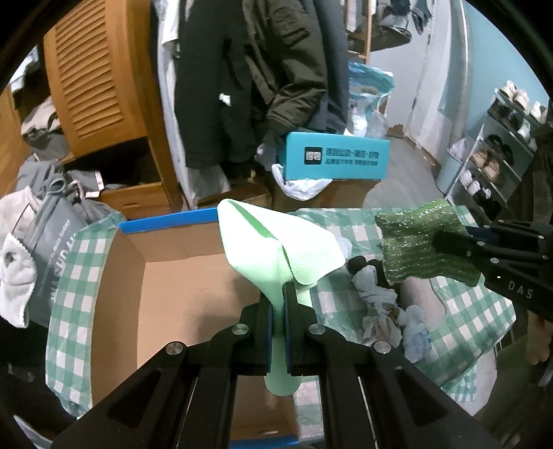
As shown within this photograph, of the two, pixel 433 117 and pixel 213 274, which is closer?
pixel 213 274

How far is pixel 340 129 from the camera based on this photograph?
21.28 inches

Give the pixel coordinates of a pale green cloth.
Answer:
(277,248)

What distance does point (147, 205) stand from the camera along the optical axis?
0.780 m

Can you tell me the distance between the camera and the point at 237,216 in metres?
0.122

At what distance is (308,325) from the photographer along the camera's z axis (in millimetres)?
83

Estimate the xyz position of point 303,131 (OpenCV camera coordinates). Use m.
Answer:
(0.085, -0.305, 0.582)

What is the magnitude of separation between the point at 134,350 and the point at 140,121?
25.04 inches

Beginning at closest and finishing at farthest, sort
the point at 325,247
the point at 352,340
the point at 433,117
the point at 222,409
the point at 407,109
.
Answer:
1. the point at 222,409
2. the point at 325,247
3. the point at 352,340
4. the point at 433,117
5. the point at 407,109

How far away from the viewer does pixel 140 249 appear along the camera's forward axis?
330mm

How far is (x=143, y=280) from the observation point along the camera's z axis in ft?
1.091

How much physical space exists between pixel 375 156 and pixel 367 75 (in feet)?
0.866

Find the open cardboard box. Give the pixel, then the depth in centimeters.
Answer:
(173,294), 32.2 centimeters

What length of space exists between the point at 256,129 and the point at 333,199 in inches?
13.18

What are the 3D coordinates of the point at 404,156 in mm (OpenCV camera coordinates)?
(1038, -614, 1395)

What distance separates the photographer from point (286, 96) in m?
0.481

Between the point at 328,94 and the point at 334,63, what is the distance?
0.346 ft

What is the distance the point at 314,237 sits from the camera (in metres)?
0.124

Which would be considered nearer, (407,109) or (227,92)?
(227,92)
